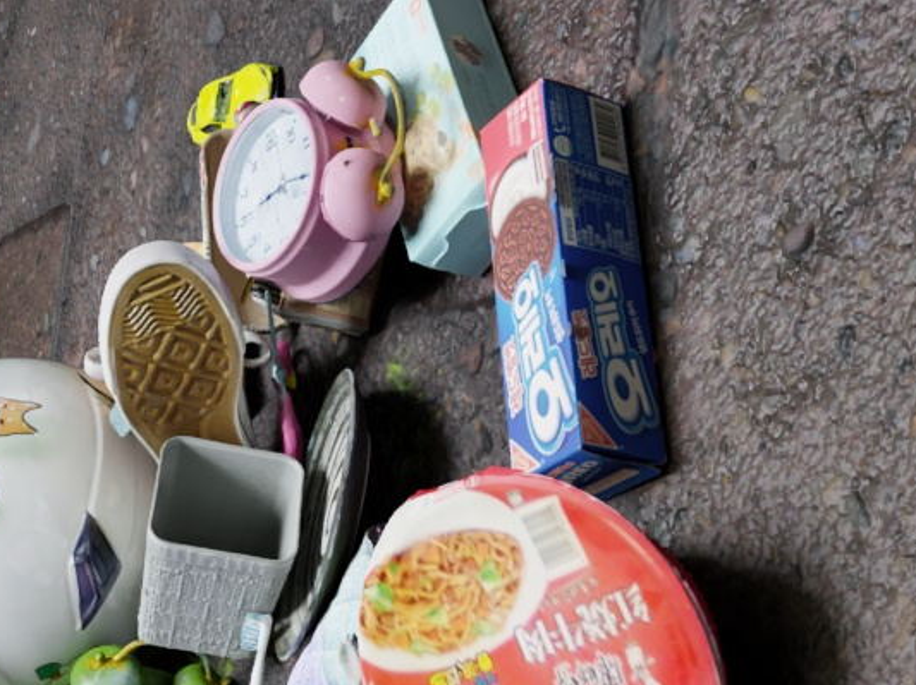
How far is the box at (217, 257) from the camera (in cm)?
108.1
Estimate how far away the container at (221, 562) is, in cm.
99.5
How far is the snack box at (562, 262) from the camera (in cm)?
79.2
